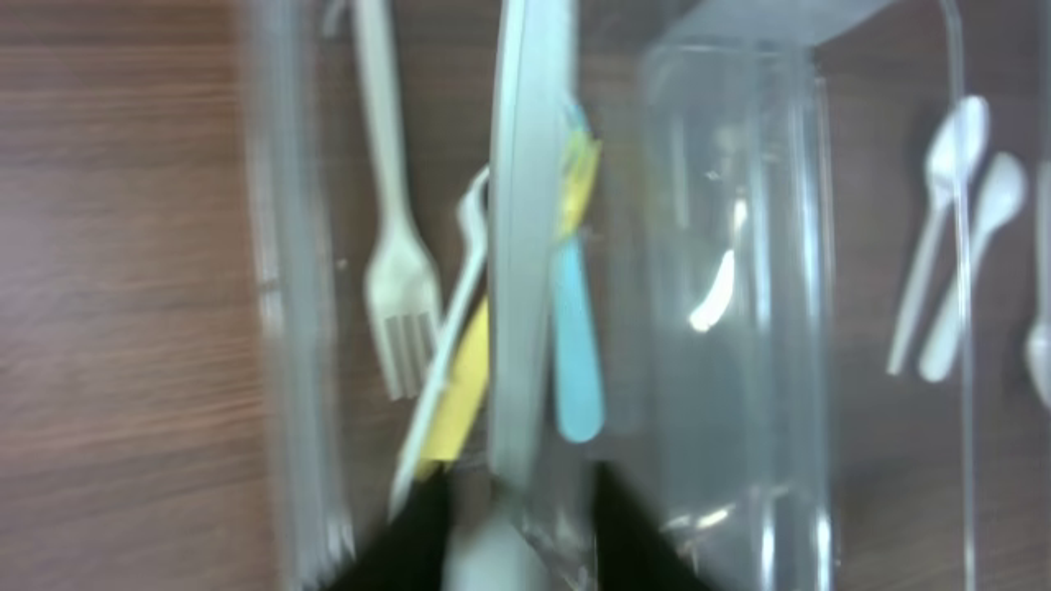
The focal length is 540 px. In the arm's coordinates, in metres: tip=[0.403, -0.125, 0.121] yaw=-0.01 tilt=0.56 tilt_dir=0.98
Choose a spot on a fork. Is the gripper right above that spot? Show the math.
Fork: at (403, 294)
Going straight down, the gripper lands at: (420, 378)
Offset right in the picture: about -0.007 m
Offset up in the picture: about 0.034 m
Picture right, in the arm's axes = (cos(yaw), sin(yaw)) = (cos(-0.01), sin(-0.01)) = (1.000, -0.010)
Picture up, in the arm's axes = (-sin(yaw), cos(yaw)) = (0.010, 1.000)
Move = offset right * picture right + offset up * picture up = -0.007 * (1.000, -0.010) + 0.034 * (0.010, 1.000) = (-0.007, 0.034) m
Target = tip + move = (0.403, -0.125) + (-0.007, 0.034) = (0.396, -0.091) m
Length of the move = sqrt((-0.007)^2 + 0.034^2) = 0.035 m
Lined up (within 0.02 m)? 0.035 >= 0.02, so no
